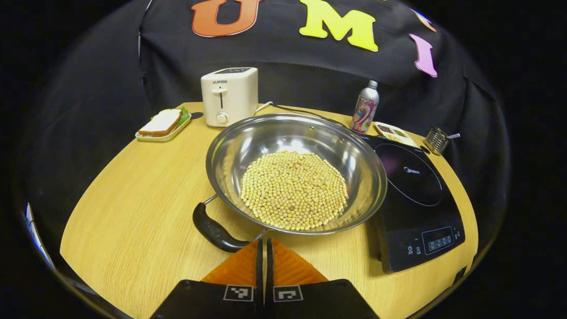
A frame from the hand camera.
Estimate depth: point [349, 56]. Use meters. -> 0.525 m
Order point [174, 285] and point [302, 135] by distance to the camera: which is closest? -> Point [174, 285]
I'd like the distance from the camera to point [136, 191]. Use meters. -> 0.206 m
